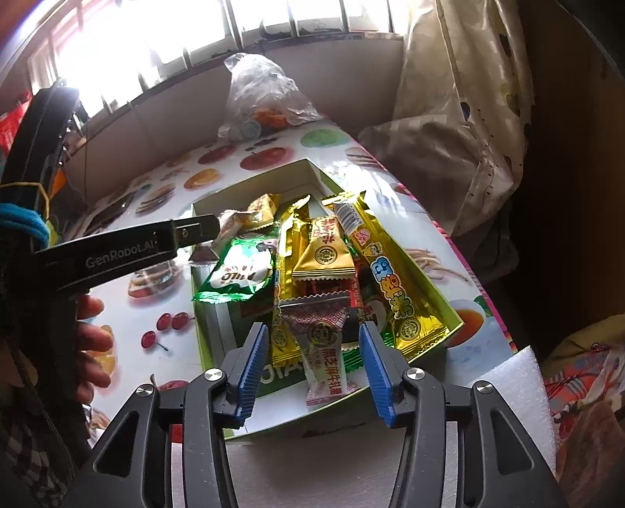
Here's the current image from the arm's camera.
1. distance from camera to the spot at pixel 323,392 in centimetres?
12.2 cm
2. How big is the depth gap between the spot at pixel 258,457 and the spot at pixel 216,411 in centimetres?
5.0 cm
3. In this photo, does the spot at pixel 408,313 lie less than 6 cm from the point the shot was taken from?
No
4. From where this photo was taken, how far away is the spot at pixel 276,442 in centimetres?
11.9 cm
5. What's the camera depth reading for the spot at pixel 161,444 in centimetres?
4.9 cm
